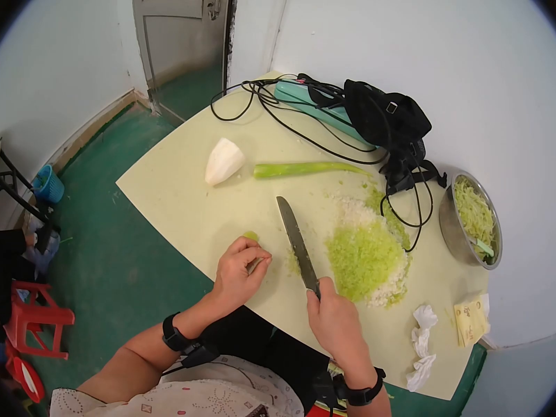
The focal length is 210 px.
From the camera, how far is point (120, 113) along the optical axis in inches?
51.07

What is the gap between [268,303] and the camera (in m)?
0.33

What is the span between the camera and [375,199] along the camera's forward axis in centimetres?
43.6

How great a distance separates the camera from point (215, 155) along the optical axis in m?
0.37

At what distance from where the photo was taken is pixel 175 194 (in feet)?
1.23

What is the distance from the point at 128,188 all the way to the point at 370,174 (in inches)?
21.43

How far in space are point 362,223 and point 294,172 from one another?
165 mm

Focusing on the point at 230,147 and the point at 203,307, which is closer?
the point at 203,307

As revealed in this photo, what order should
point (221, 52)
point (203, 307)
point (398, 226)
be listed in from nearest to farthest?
point (203, 307) < point (398, 226) < point (221, 52)

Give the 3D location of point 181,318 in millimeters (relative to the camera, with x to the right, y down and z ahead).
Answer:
(-146, 166, 268)

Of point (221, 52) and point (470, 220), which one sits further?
point (221, 52)

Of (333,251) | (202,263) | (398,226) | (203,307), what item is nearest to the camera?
(203,307)

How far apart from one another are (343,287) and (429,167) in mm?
467

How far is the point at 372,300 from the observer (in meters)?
0.34

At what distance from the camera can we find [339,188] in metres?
0.44

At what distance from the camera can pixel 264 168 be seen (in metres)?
0.40

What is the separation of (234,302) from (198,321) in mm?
66

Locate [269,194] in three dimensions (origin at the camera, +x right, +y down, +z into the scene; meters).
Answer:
(-0.016, -0.026, 0.407)

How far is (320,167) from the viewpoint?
43.8 cm

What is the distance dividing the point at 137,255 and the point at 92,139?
1.10 m

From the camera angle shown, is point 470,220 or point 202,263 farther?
point 470,220

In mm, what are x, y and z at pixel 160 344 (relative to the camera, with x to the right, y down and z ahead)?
(-184, 211, 244)

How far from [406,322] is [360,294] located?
0.14 meters
